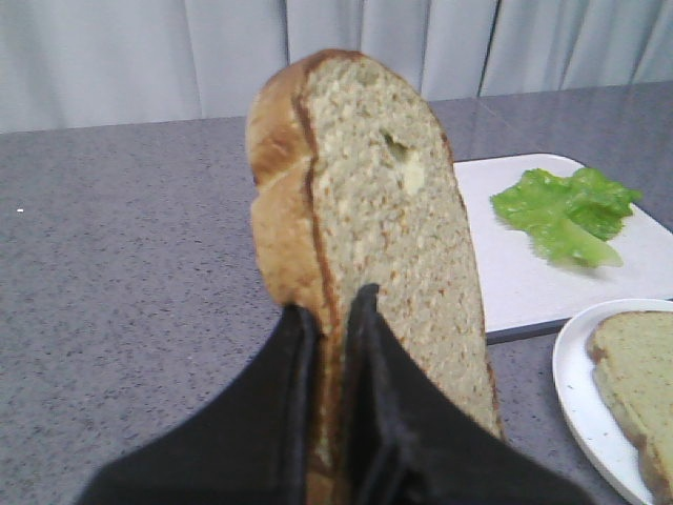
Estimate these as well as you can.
Prompt: For this image, is pixel column 489, row 114 less than 0.3 meters away from the camera? Answer yes or no.
Response: No.

Prompt: For this image, is pixel column 314, row 298 less than 0.23 meters away from the camera? Answer yes or no.
Response: Yes.

Prompt: For this image, is pixel column 339, row 369 less than 0.21 meters away from the camera? Answer yes or no.
Response: Yes.

Prompt: For this image, is pixel column 36, row 285 less than 0.8 meters away from the camera? Answer yes or no.
Response: Yes.

